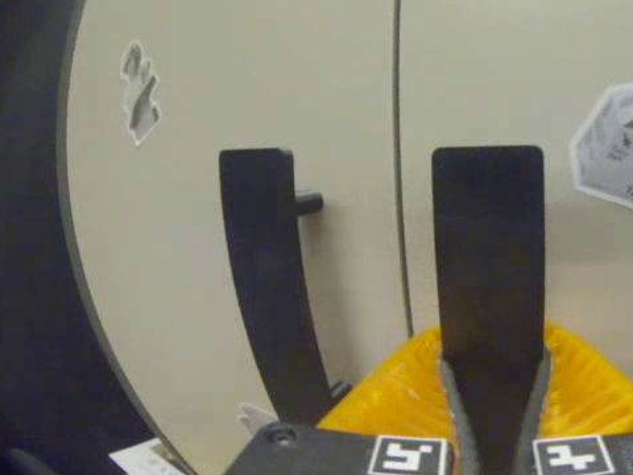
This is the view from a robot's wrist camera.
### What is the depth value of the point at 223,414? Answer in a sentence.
From the viewpoint of this photo, the point at 223,414 is 0.26 m away.

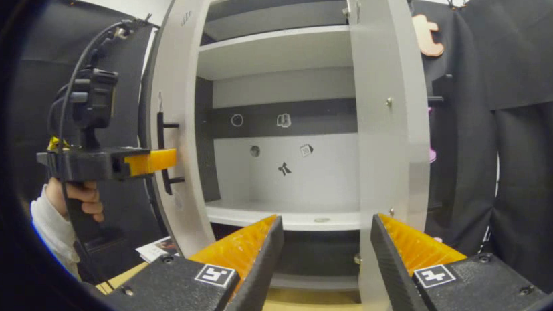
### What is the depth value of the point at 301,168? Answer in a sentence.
From the viewpoint of this photo, the point at 301,168 is 0.69 m away.

